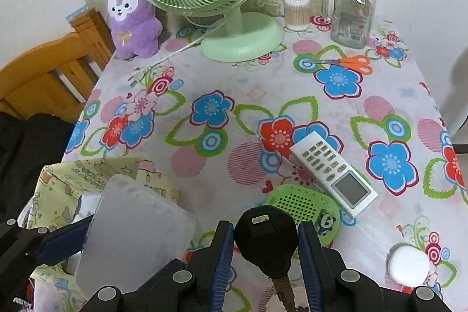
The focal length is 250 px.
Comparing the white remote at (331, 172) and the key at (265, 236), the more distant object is the white remote.
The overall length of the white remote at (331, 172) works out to 11.9 centimeters.
